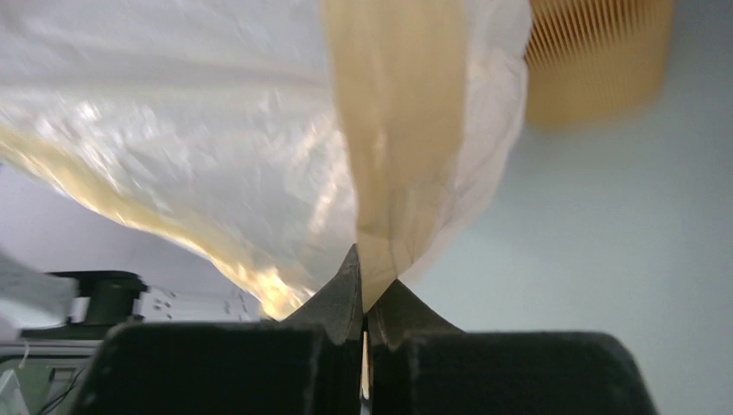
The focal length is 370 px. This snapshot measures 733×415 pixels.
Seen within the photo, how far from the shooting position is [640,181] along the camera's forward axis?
21.14 inches

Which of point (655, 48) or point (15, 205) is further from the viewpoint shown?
point (15, 205)

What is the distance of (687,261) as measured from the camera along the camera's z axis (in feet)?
1.546

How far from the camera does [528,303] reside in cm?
56.4

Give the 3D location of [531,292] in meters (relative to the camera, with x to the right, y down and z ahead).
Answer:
(0.247, 0.130, 0.567)

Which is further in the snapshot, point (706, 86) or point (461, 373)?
point (706, 86)

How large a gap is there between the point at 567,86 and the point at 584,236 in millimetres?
227

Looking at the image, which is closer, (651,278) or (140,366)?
(140,366)

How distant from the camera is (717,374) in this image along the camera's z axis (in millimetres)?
419

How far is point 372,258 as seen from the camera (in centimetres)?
12.4

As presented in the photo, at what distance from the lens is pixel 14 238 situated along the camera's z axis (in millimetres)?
644

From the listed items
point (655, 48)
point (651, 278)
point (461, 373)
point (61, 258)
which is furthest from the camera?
point (61, 258)

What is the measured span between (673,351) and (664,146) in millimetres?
285

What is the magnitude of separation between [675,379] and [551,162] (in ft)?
1.126

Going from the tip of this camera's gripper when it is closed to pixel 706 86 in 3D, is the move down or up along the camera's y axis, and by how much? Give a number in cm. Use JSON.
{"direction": "up", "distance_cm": 19.3}

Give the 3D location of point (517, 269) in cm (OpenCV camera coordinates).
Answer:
(23.5, 9.8, 59.2)

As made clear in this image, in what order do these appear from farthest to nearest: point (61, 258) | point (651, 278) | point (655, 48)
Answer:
point (61, 258) > point (651, 278) > point (655, 48)

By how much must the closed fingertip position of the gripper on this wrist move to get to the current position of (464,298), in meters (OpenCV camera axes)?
(0.161, 0.136, 0.475)

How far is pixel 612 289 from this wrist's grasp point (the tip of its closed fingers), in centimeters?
50.0

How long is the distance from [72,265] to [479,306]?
2.492 ft

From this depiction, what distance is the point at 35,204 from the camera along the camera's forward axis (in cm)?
65.3

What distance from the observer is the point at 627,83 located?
0.450m

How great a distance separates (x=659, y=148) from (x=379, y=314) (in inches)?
24.90

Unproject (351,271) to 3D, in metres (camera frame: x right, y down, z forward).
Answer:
(-0.005, 0.019, 0.109)

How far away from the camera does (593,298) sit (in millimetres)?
516

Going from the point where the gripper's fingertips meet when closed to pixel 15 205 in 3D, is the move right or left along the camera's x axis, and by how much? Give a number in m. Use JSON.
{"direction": "left", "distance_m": 0.611}

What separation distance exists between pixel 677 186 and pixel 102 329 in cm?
82.9
